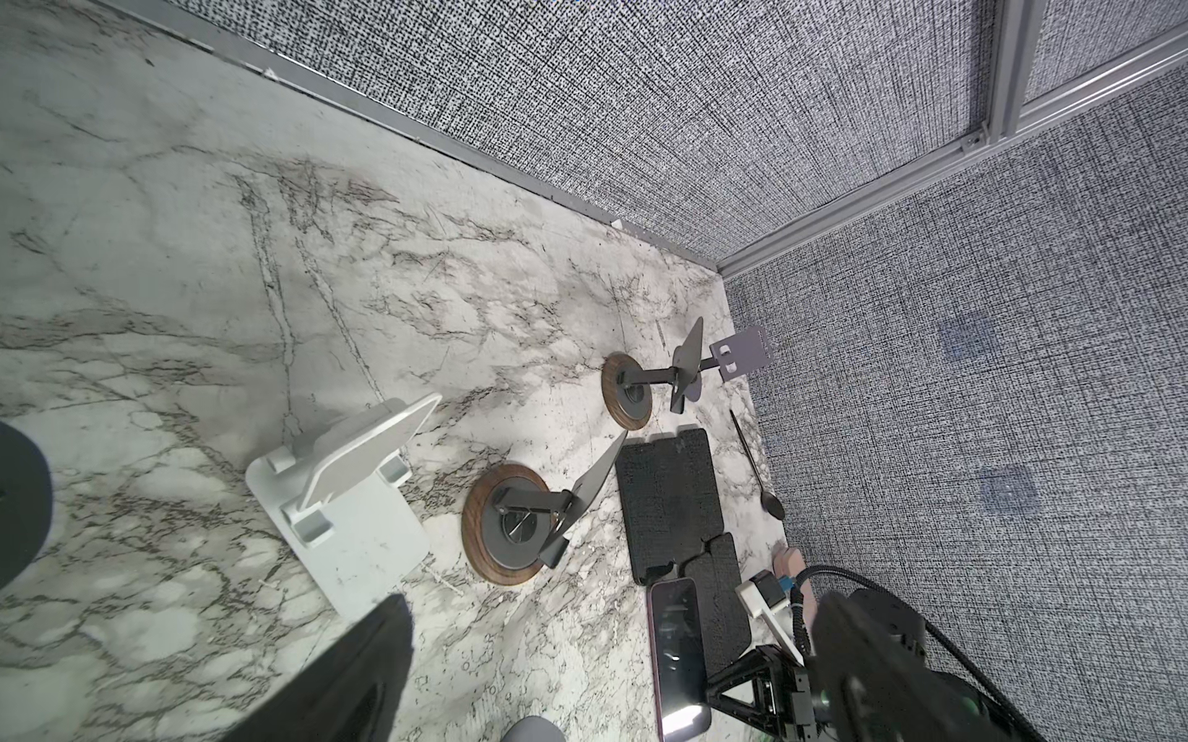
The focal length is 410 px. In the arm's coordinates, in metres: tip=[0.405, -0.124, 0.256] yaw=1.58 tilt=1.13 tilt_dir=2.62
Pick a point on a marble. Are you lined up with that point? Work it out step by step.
Marble: at (262, 269)
Where the gripper would land if it went straight down: (299, 601)
Error right in the picture ~ -0.069 m
Error up in the picture ~ 0.186 m
Picture right, in the arm's axes = (cos(yaw), sin(yaw)) = (cos(1.58), sin(1.58)) = (-0.009, 1.000)
Picture up, in the arm's axes = (-sin(yaw), cos(yaw)) = (-1.000, -0.009)
Move = error right * picture right + error up * picture up = -0.069 * (-0.009, 1.000) + 0.186 * (-1.000, -0.009) = (-0.185, -0.071) m
Goal = tip + move = (0.405, -0.124) + (-0.185, -0.071) = (0.220, -0.195) m
Length of the move = sqrt((-0.185)**2 + (-0.071)**2) = 0.198 m
Lined up (within 0.02 m)? 0.198 >= 0.02, so no
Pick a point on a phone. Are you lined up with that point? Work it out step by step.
Phone: at (674, 622)
Where the gripper would land if it went straight down: (299, 601)
Error right in the picture ~ 0.377 m
Error up in the picture ~ -0.029 m
Picture right, in the arm's axes = (cos(yaw), sin(yaw)) = (cos(1.58), sin(1.58)) = (-0.009, 1.000)
Picture up, in the arm's axes = (-sin(yaw), cos(yaw)) = (-1.000, -0.009)
Move = error right * picture right + error up * picture up = 0.377 * (-0.009, 1.000) + (-0.029) * (-1.000, -0.009) = (0.026, 0.377) m
Goal = tip + move = (0.405, -0.124) + (0.026, 0.377) = (0.431, 0.253) m
Length of the move = sqrt(0.026**2 + 0.377**2) = 0.378 m
Lined up (within 0.02 m)? 0.378 >= 0.02, so no
